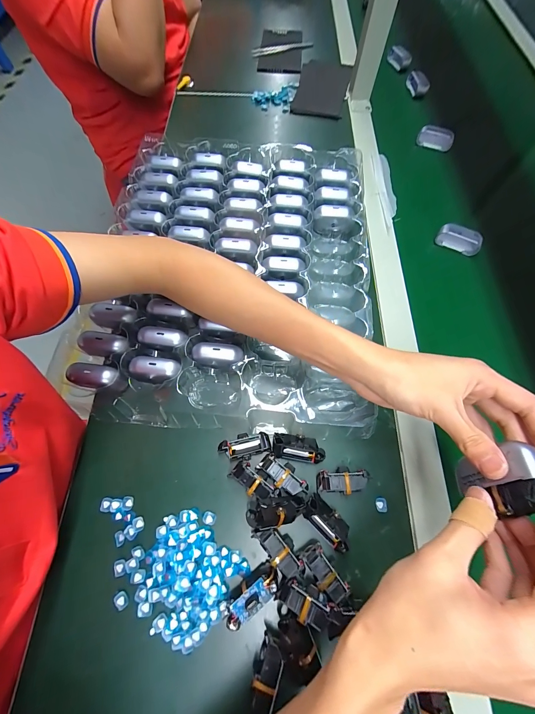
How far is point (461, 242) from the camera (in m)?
0.41
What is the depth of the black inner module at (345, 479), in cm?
28.6
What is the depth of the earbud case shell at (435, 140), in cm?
51.8
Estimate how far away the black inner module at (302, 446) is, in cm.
29.2
